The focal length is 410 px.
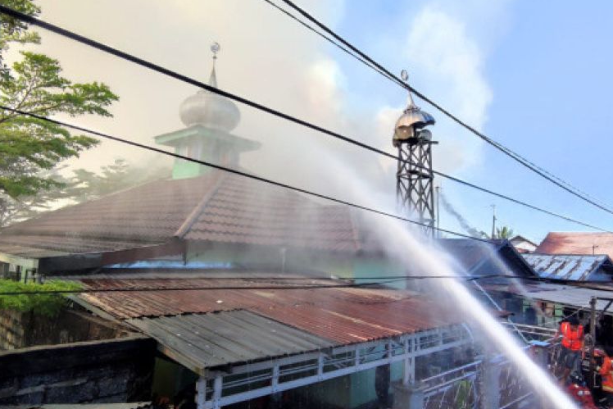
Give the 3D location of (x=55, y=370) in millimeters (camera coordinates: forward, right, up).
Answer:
(5582, -3350, -2222)

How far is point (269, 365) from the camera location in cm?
618

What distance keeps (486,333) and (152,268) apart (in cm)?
926

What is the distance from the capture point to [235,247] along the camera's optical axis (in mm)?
12899

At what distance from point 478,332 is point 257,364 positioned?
23.1ft

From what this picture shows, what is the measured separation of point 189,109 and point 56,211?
8.39 m

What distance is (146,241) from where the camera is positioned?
1188 cm

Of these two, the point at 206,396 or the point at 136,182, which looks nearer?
the point at 206,396

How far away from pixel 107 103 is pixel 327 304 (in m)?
9.86

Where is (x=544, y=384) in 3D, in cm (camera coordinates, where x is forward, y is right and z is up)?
(1180, 696, -527)

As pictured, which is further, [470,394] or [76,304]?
[470,394]

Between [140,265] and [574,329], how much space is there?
17.0 meters

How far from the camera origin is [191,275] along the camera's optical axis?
11.8 meters

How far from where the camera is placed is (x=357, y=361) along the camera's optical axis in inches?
298

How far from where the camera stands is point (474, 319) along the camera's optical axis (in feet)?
35.3

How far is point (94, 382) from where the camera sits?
5.94 m

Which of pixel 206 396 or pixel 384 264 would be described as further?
pixel 384 264

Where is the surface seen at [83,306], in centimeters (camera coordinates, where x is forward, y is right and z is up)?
(782, -417, -192)

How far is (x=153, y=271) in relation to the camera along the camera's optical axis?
11.4m

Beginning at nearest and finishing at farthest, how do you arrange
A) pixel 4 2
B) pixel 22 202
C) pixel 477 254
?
1. pixel 4 2
2. pixel 477 254
3. pixel 22 202

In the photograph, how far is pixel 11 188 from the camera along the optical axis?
13.7 meters

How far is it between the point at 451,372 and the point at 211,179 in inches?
446

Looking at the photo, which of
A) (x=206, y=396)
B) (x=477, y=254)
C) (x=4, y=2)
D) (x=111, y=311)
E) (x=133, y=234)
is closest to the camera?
(x=206, y=396)
